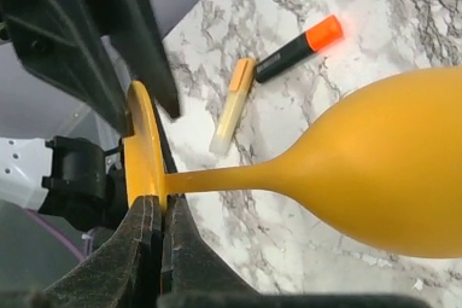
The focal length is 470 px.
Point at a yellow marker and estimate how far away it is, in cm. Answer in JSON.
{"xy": [243, 79], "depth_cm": 54.3}
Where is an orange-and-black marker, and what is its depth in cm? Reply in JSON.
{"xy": [328, 30], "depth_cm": 47.8}
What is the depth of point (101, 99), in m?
0.170
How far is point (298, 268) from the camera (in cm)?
42.4
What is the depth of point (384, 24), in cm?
45.1
